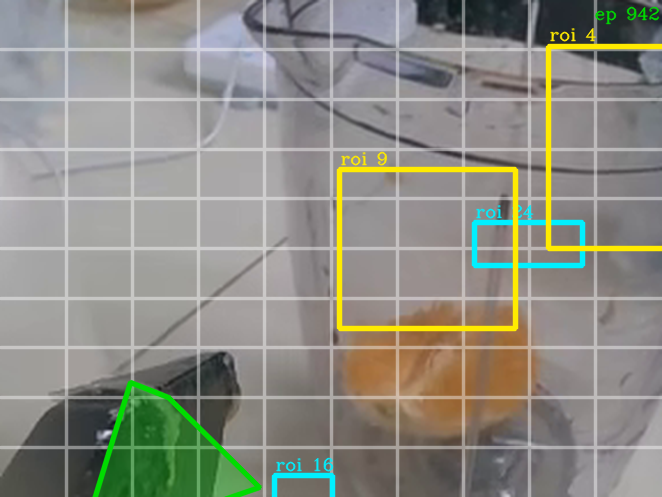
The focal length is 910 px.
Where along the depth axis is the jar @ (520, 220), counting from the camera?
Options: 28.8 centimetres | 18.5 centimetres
18.5 centimetres
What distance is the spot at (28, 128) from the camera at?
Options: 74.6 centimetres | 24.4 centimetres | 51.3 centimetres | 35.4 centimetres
51.3 centimetres
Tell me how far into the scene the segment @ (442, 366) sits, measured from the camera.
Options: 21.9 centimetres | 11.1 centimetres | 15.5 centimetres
21.9 centimetres
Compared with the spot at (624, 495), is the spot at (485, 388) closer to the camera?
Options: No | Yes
Yes
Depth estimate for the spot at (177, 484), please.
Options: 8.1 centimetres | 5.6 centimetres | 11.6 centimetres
8.1 centimetres
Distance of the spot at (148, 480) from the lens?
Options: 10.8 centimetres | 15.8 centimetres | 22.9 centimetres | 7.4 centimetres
7.4 centimetres
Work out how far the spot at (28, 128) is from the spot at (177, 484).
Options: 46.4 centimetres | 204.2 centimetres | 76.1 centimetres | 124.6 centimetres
46.4 centimetres
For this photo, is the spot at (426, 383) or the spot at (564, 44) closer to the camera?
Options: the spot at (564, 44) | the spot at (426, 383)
the spot at (426, 383)
